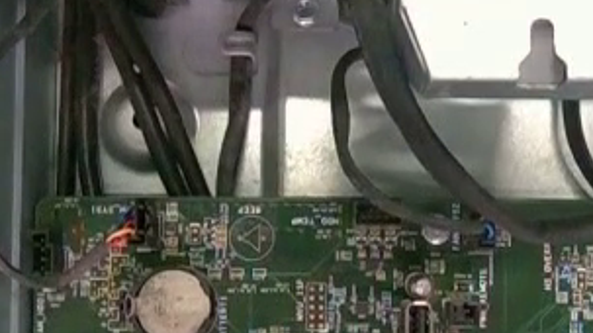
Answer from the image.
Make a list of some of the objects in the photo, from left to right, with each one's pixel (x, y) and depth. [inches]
silver metal bracket: [237, 42], 8.9 in
black cable: [355, 175], 8.6 in

